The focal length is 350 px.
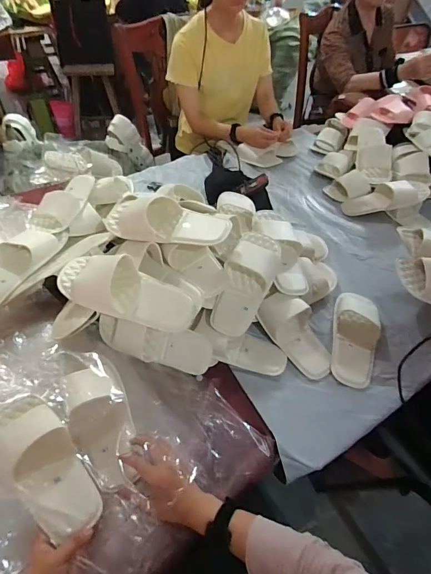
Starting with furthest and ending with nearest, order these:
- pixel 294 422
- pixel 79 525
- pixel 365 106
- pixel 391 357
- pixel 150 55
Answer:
pixel 150 55, pixel 365 106, pixel 391 357, pixel 294 422, pixel 79 525

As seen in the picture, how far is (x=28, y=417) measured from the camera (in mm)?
536

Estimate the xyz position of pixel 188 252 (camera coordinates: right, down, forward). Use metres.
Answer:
(-0.056, -0.071, 0.721)

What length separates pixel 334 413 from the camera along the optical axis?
0.630 meters

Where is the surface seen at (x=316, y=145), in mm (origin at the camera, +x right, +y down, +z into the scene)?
(342, -479, 1177)

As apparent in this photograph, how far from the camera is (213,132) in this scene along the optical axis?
1.182 m

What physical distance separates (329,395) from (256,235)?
1.156ft

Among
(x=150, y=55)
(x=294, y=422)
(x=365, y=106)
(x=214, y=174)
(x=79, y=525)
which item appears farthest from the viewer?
(x=150, y=55)

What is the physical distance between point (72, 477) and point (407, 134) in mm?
1219

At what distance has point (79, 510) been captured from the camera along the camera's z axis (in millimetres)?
486

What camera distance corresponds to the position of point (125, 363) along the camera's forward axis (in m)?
0.653

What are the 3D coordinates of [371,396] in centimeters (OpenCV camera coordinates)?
(28.8, 20.3, 64.3)

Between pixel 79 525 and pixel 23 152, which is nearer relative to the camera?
pixel 79 525

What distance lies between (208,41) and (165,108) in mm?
347

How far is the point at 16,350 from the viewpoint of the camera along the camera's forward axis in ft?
2.080

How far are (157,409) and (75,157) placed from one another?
0.928m

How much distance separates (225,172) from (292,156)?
31.3 centimetres

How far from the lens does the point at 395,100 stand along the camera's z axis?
114.6cm

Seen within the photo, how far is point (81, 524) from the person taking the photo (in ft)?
1.553

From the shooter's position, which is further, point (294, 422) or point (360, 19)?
point (360, 19)

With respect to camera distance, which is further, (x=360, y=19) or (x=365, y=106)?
(x=360, y=19)

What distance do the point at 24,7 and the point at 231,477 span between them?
2.659 m

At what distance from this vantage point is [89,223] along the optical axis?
32.71 inches
